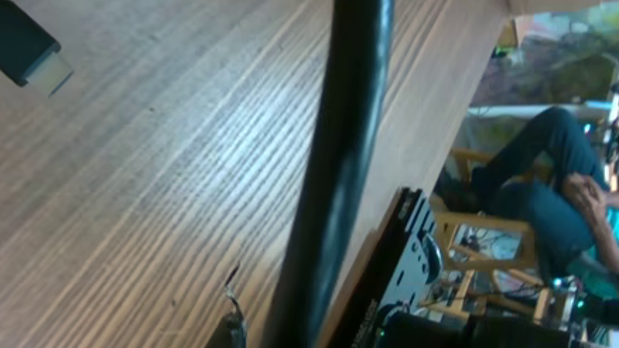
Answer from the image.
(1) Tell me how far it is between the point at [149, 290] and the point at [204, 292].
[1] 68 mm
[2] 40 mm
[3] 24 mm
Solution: 2
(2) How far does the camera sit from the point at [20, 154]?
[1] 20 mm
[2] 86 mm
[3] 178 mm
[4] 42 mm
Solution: 3
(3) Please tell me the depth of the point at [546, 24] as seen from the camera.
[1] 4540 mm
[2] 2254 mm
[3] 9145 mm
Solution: 2
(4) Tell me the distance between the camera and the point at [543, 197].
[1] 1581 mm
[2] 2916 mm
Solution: 1
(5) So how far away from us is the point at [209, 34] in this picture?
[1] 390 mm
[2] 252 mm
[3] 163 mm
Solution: 2
